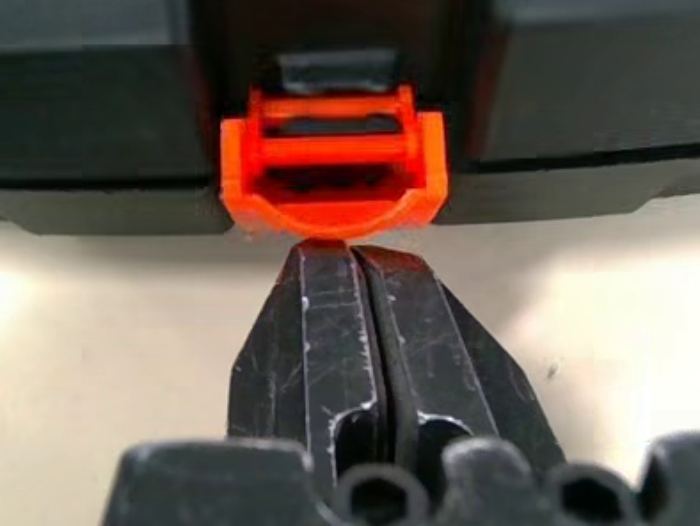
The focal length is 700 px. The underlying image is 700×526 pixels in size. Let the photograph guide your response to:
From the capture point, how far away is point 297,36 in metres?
0.087

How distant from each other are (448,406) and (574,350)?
0.068 m

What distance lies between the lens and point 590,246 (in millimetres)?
131

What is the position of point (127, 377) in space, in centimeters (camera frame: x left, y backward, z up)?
(4.0, -12.6, -2.1)

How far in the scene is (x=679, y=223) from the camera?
0.437ft

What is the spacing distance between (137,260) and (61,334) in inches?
0.77

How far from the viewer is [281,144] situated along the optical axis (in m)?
0.085

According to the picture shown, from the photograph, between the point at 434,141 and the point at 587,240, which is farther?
the point at 587,240

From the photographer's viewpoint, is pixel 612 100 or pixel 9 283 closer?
pixel 612 100

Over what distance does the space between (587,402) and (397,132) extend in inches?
2.46

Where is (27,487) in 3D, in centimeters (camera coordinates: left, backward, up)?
(5.6, -12.0, -3.9)

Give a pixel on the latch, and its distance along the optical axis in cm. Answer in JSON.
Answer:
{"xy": [334, 164], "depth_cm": 8.8}

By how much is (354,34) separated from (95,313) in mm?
75

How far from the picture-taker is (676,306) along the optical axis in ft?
0.420

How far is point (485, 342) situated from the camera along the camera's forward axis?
0.075 metres

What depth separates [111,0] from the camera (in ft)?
0.239

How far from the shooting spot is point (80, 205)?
4.34 inches
